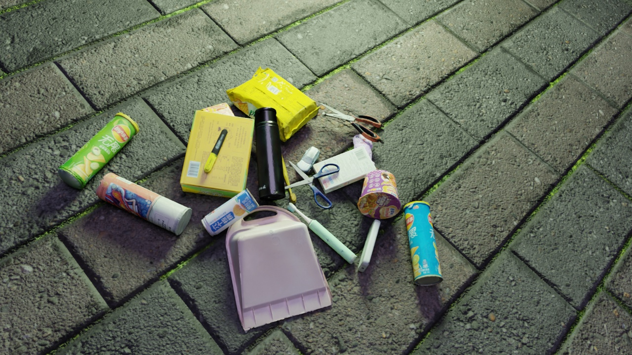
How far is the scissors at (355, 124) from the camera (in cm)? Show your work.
Edge pixels: (319, 107), (380, 138)
True span parallel to the image plane ≈ 20.4 cm
Span in the image = √((380 - 319)² + (138 - 107)²) = 68 px
Focal length ≈ 450 px
Distance = focal length × true span / span in the image = 450 × 20.4 / 68 = 135.0 cm
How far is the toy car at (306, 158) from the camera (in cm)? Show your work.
Edge pixels: (317, 148), (301, 170)
True span parallel to the image plane ≈ 7.7 cm
Span in the image = √((317 - 301)² + (170 - 148)²) = 27 px
Distance = focal length × true span / span in the image = 450 × 7.7 / 27 = 128.3 cm
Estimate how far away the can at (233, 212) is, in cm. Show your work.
Edge pixels: (205, 229), (253, 197)
True span parallel to the image plane ≈ 14.1 cm
Span in the image = √((253 - 205)² + (229 - 197)²) = 58 px
Distance = focal length × true span / span in the image = 450 × 14.1 / 58 = 109.4 cm
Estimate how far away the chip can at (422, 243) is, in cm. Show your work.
Edge pixels: (414, 201), (429, 285)
True span parallel to the image plane ≈ 22.2 cm
Span in the image = √((429 - 414)² + (285 - 201)²) = 85 px
Distance = focal length × true span / span in the image = 450 × 22.2 / 85 = 117.5 cm
